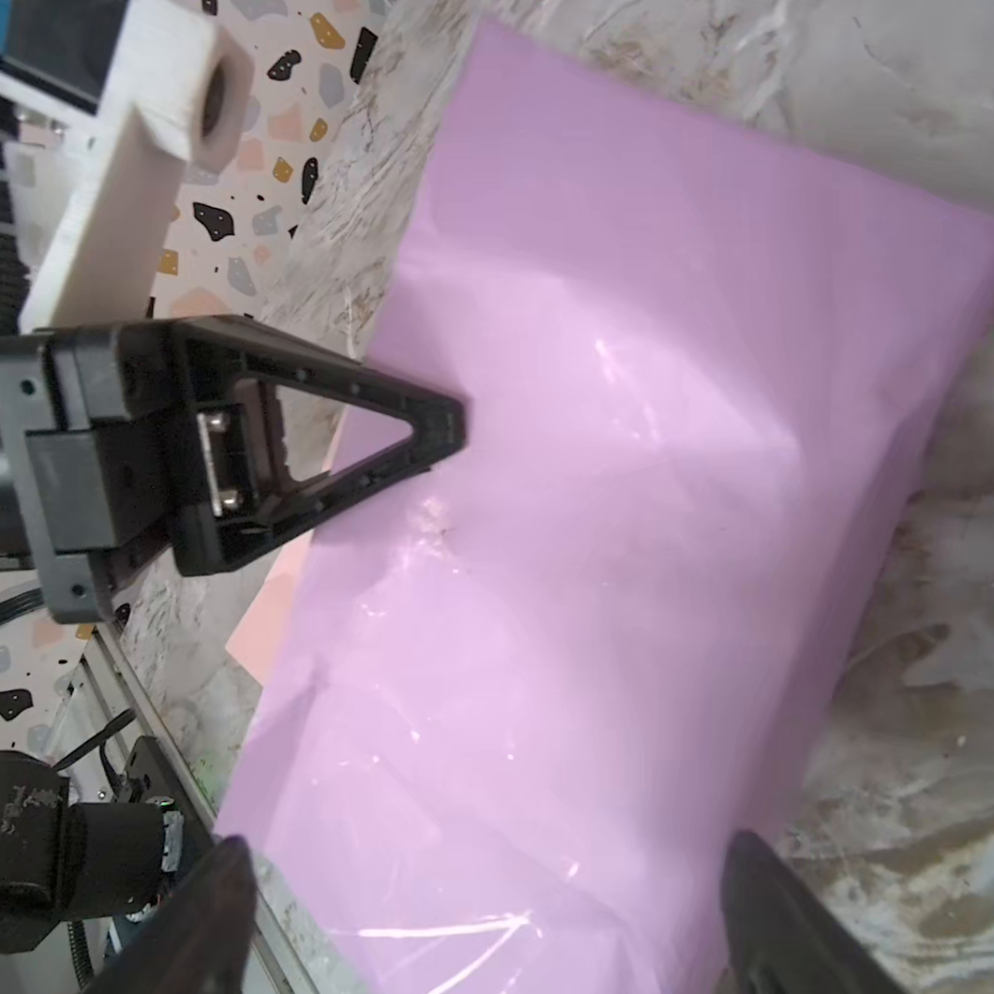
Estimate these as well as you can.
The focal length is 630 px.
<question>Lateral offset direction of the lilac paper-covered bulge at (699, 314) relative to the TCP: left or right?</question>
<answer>Pretty sure it's right.</answer>
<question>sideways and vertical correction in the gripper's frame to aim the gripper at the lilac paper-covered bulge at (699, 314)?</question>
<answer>The gripper should go 5.4 centimetres to the right and 5.7 centimetres up.</answer>
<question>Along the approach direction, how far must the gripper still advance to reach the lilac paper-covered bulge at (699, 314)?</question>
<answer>9.8 centimetres ahead.</answer>
